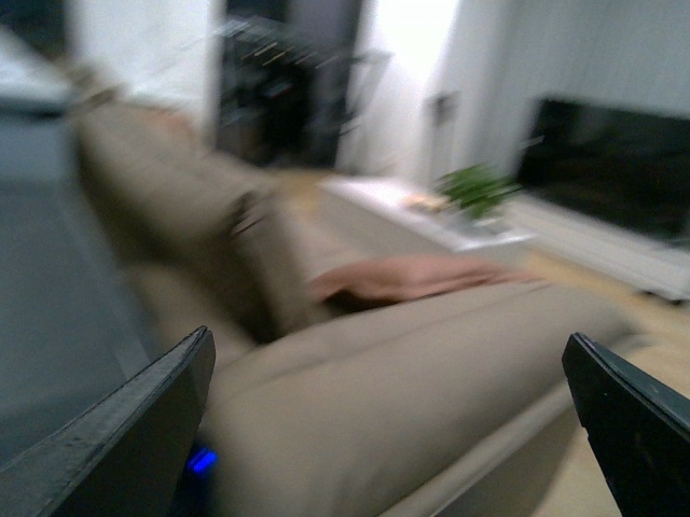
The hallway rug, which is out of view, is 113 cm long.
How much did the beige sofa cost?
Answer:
The photo can't show what the sofa cost.
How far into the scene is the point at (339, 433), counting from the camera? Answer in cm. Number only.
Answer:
39.4
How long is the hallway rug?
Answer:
The hallway rug is 113 cm long.
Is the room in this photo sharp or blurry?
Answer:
Blurry
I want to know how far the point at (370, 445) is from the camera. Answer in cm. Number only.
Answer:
39.9
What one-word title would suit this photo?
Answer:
Lounge
